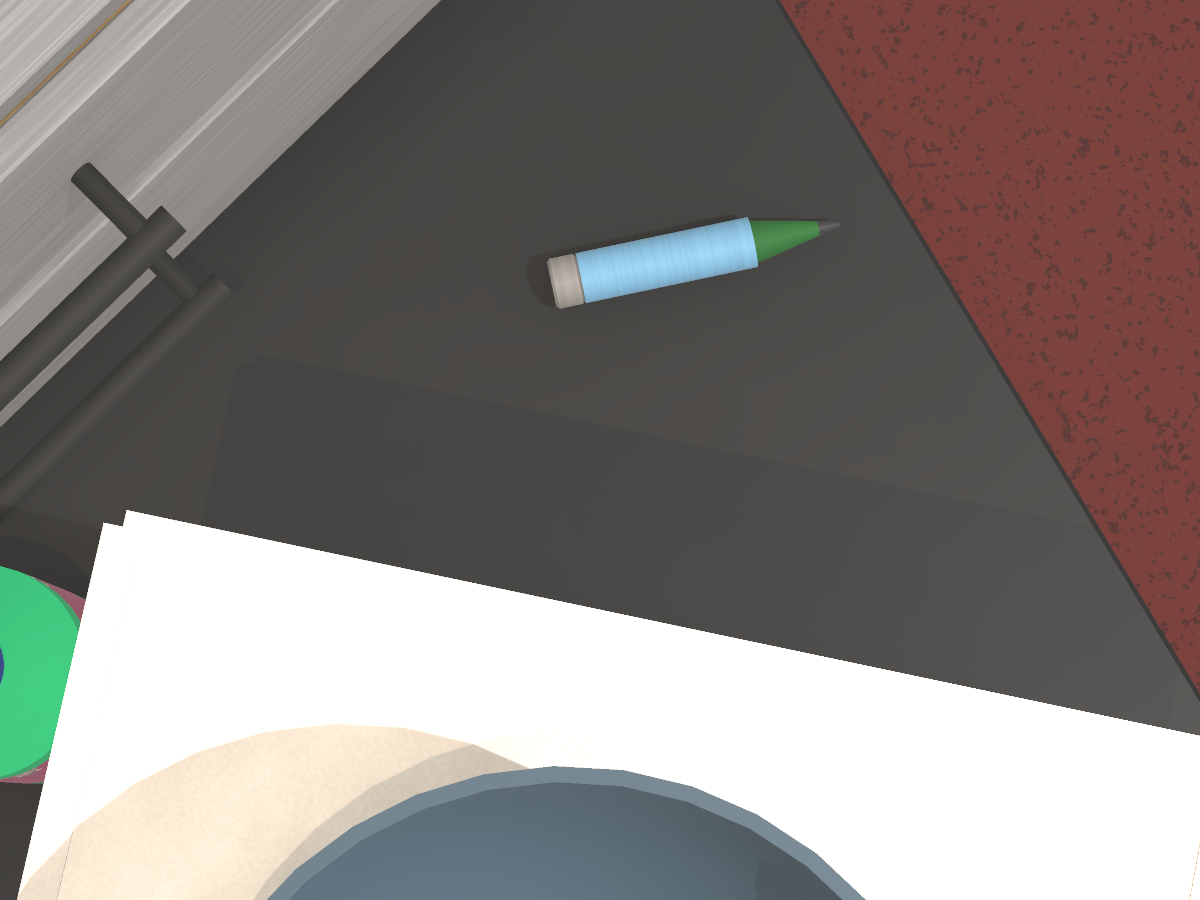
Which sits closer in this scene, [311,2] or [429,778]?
[429,778]

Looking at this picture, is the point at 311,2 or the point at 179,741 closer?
the point at 179,741

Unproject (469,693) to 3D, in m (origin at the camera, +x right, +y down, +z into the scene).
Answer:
(-0.026, 0.049, 0.636)

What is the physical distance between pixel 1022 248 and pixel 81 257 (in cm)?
87.4

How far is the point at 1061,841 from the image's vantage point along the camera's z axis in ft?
2.073

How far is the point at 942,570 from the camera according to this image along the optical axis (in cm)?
110.9

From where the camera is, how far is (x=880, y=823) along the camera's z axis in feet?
2.075

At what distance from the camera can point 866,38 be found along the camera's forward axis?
180.5 cm

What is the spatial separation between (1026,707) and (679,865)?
8.1 centimetres

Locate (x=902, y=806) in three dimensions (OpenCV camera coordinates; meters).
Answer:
(0.061, 0.072, 0.633)

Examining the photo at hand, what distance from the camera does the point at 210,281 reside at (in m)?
1.054

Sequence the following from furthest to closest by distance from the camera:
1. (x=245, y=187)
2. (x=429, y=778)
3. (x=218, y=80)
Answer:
(x=245, y=187) > (x=218, y=80) > (x=429, y=778)

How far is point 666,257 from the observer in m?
1.105

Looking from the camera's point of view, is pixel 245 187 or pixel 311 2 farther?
pixel 245 187

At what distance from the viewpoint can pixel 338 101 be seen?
1131mm

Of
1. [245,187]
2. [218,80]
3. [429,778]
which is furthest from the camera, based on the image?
[245,187]

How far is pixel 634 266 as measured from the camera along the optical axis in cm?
110.5

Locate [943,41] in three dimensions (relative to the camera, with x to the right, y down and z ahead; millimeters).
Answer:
(197, -234, 1804)

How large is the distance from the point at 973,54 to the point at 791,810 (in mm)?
1220

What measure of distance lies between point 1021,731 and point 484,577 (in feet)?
1.616

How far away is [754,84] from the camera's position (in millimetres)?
1130

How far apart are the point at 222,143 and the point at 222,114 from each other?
28mm

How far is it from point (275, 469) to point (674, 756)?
1.645 feet
